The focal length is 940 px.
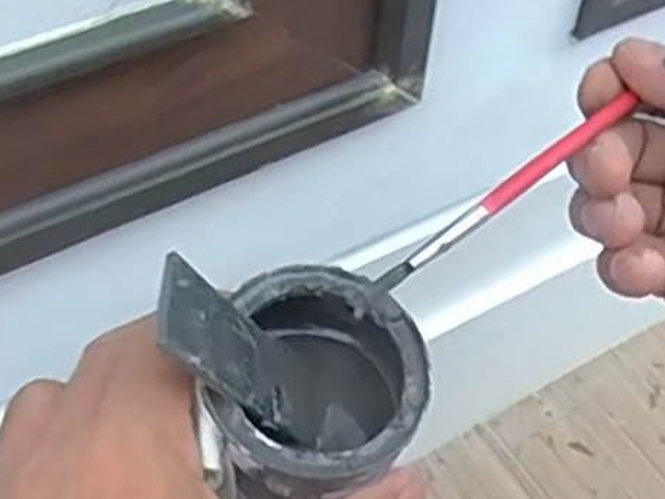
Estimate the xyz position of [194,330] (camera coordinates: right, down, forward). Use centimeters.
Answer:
(-3.6, 2.1, 24.4)

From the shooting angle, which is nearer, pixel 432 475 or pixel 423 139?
pixel 423 139

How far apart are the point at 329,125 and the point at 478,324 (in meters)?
0.45

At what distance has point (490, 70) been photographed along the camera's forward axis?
0.51m

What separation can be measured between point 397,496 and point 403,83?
0.21 meters

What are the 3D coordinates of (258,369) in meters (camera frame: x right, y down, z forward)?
(-0.021, 0.035, 0.270)

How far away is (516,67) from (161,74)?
0.708 feet

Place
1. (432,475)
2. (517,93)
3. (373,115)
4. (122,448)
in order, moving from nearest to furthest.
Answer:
1. (122,448)
2. (373,115)
3. (517,93)
4. (432,475)

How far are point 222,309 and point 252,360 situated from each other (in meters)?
0.02

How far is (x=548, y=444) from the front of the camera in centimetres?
77.3

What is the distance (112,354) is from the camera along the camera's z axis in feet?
0.89

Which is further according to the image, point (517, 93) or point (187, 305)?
point (517, 93)

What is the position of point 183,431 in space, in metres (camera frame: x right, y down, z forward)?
(-0.040, 0.049, 0.250)

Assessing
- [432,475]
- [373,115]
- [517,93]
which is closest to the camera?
[373,115]

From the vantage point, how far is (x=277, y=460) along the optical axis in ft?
0.83

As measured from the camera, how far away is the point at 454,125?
53.3 cm

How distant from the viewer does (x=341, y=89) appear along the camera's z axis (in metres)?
0.42

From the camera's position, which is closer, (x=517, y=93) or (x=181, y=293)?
(x=181, y=293)

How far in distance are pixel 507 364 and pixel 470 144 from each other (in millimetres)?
332

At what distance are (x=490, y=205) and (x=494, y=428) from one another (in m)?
0.55

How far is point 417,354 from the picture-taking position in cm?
27.8

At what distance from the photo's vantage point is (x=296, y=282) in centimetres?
28.2

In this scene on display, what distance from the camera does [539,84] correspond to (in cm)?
50.8
